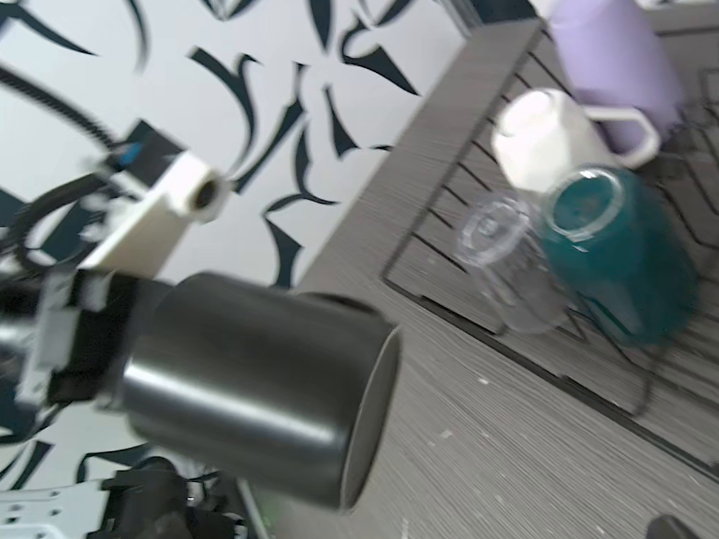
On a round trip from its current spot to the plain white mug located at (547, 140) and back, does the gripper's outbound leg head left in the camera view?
no
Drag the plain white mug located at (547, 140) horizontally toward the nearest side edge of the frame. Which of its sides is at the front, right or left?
right
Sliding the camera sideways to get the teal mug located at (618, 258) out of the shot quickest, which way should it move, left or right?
left
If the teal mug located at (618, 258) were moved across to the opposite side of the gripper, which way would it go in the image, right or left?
left
